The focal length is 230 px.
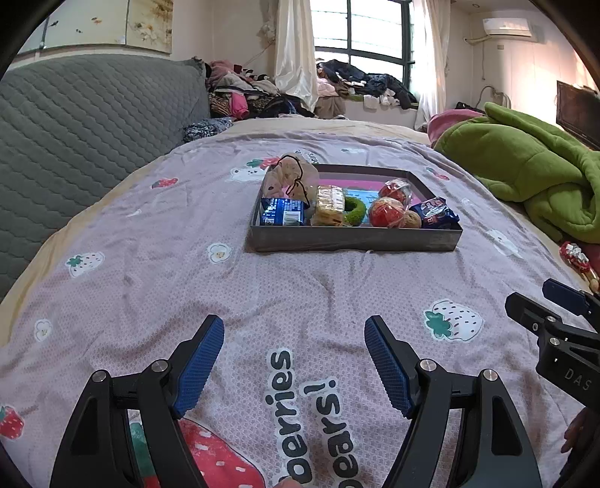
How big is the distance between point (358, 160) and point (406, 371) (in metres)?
0.589

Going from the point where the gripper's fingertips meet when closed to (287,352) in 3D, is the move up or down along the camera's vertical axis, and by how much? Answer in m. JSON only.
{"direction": "down", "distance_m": 0.042}

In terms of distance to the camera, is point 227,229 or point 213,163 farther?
point 213,163

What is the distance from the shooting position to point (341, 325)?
0.653ft

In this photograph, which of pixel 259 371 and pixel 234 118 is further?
pixel 234 118

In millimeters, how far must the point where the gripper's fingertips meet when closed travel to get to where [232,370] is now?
82

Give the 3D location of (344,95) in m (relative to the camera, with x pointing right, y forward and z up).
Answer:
(0.544, 2.146, 1.857)

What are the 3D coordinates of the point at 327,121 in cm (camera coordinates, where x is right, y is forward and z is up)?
(19.8, 129.4, 87.2)

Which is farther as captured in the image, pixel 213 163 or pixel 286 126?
pixel 286 126

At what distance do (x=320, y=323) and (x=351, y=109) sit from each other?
2803 mm

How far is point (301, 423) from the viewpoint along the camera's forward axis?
5.04 inches

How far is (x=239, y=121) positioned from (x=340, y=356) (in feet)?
5.485

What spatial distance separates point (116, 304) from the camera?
203 millimetres

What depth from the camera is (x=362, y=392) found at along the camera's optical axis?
144 millimetres

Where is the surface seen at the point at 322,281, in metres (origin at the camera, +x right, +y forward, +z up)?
(0.028, 0.248, -0.026)

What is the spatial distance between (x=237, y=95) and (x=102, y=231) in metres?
1.613

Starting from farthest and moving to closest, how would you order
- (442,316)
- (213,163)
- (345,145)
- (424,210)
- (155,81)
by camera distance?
(155,81), (345,145), (213,163), (424,210), (442,316)

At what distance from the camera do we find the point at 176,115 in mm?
923

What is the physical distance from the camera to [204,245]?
0.292 m

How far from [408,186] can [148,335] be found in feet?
1.325

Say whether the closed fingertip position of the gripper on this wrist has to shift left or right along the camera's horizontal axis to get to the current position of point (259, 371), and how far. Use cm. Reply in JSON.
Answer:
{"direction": "left", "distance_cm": 2.9}

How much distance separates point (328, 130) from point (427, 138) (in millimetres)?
632

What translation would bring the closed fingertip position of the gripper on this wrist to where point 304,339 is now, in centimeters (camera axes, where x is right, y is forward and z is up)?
(0.7, 5.6, -3.4)

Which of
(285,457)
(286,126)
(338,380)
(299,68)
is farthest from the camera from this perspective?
(299,68)

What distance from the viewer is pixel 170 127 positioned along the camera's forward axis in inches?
34.87

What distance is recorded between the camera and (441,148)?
2.120 feet

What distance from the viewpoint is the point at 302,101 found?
1883 mm
